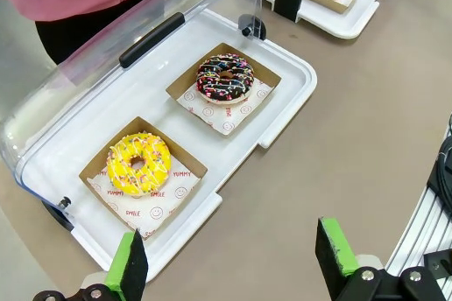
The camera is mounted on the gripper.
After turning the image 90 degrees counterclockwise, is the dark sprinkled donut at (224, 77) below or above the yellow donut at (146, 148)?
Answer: above
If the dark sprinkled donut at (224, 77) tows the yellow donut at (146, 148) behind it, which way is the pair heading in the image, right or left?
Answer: right
